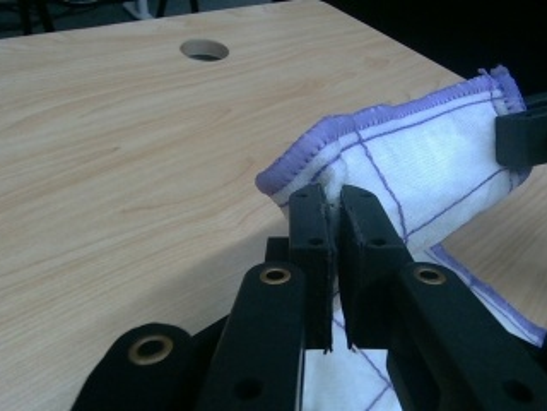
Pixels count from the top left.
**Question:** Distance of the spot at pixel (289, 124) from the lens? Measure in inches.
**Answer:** 12.6

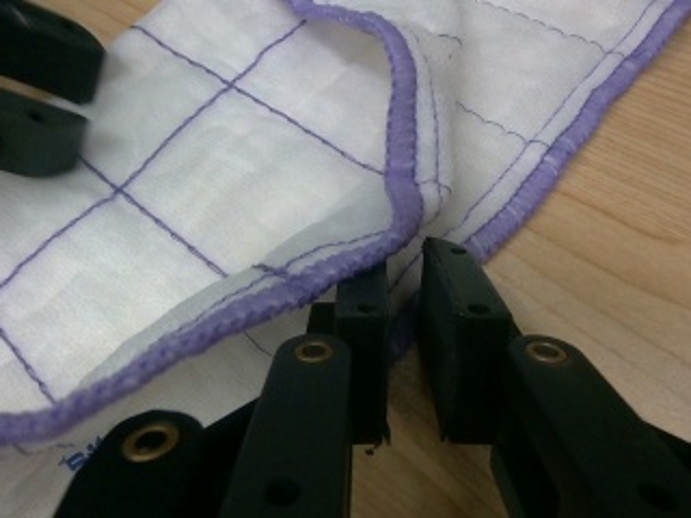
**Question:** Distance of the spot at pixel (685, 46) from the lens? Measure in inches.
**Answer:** 5.7

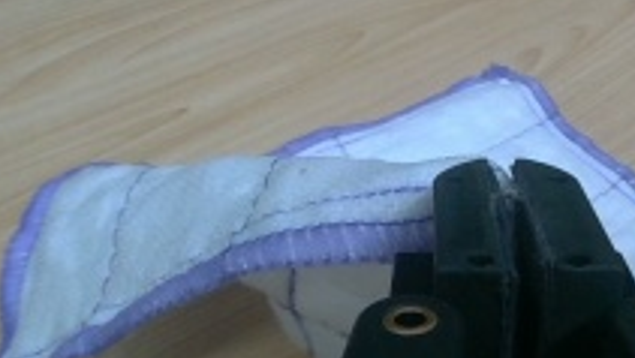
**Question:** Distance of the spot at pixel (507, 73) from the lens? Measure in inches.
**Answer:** 12.1

